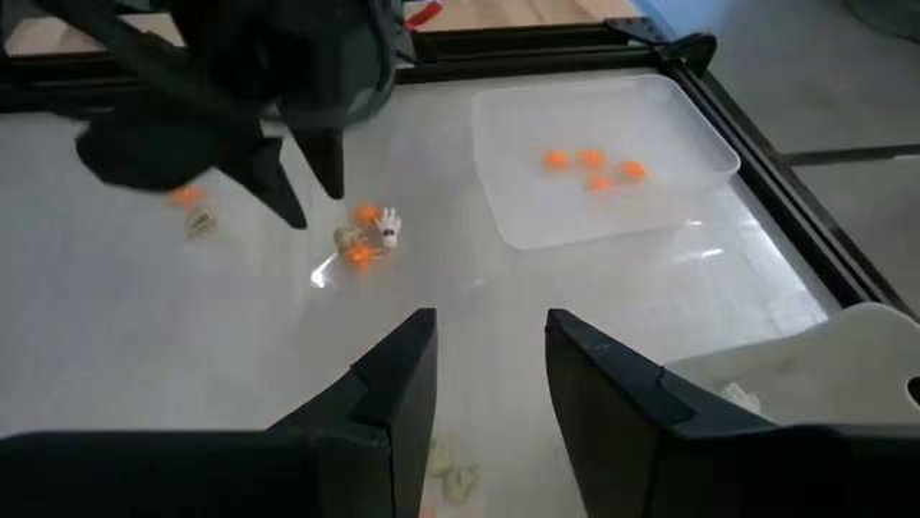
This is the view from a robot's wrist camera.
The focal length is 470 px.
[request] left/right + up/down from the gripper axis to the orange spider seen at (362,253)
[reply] left: 8.4cm and down: 6.9cm
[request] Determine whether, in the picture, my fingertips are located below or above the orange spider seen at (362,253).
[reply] below
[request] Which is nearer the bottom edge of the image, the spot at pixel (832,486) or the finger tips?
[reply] the spot at pixel (832,486)
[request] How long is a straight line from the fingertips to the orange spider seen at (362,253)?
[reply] 26.5cm
